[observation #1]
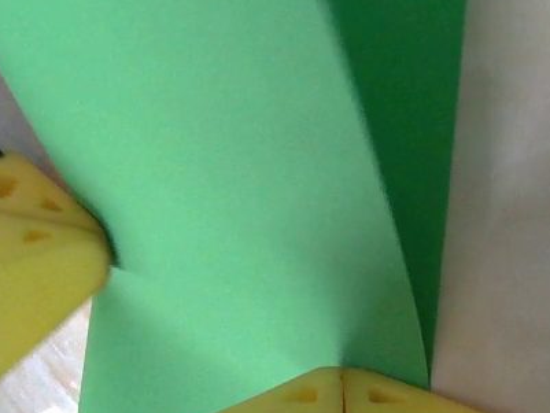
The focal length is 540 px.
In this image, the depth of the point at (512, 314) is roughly 65 millimetres.
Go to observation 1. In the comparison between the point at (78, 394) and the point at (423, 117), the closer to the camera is the point at (423, 117).
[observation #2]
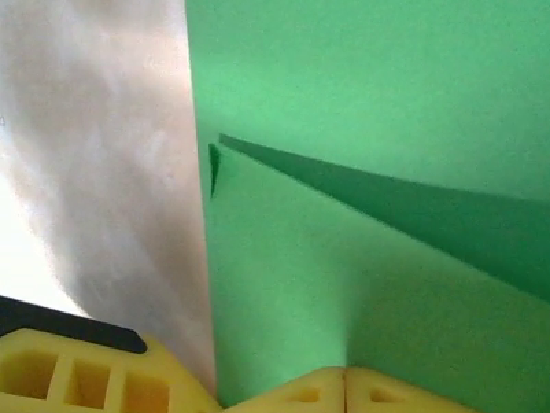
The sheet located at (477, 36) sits 63 millimetres from the camera.
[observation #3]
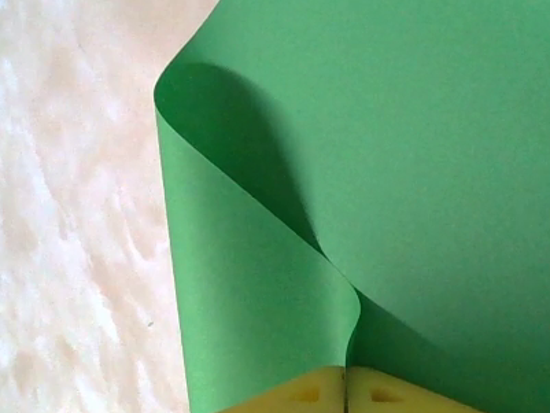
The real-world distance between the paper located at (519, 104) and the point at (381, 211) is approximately 28 millimetres.
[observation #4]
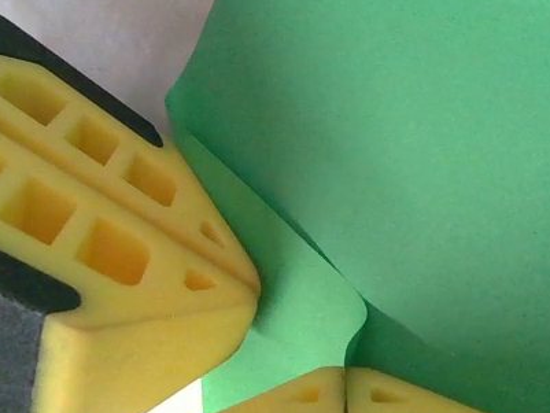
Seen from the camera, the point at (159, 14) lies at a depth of 121 millimetres.
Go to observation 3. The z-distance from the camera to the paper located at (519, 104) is 72 millimetres.
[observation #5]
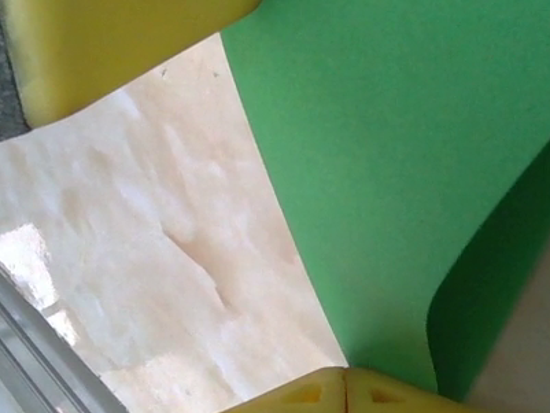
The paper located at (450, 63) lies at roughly 65 millimetres from the camera.
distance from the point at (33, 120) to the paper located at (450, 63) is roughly 52 millimetres
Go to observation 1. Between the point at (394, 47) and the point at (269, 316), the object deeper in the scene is the point at (269, 316).
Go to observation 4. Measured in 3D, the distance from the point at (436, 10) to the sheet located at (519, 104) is 20 millimetres.
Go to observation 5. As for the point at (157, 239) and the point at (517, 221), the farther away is the point at (157, 239).
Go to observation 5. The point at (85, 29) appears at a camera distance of 65 millimetres.
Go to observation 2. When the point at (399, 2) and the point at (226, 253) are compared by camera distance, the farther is the point at (226, 253).
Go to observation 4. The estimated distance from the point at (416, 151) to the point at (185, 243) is 42 millimetres.
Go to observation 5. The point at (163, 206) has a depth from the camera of 129 millimetres.
